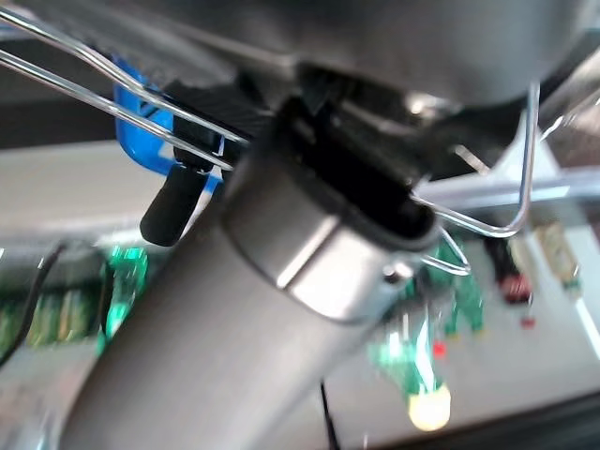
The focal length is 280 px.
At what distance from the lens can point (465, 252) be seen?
27.95 inches

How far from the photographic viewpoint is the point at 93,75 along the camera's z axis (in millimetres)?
585

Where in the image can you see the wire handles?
(493, 231)

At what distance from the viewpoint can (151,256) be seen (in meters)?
0.45
